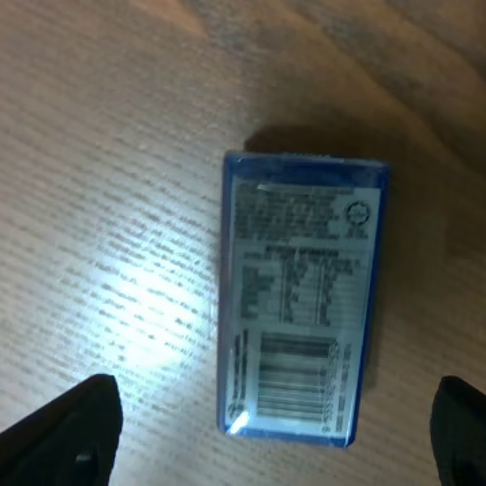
Operator: Judging by the image, how wide do you think the small blue packet is (cm)? Answer in a sentence.
Robot: Measured across, the small blue packet comes to 3.9 centimeters.
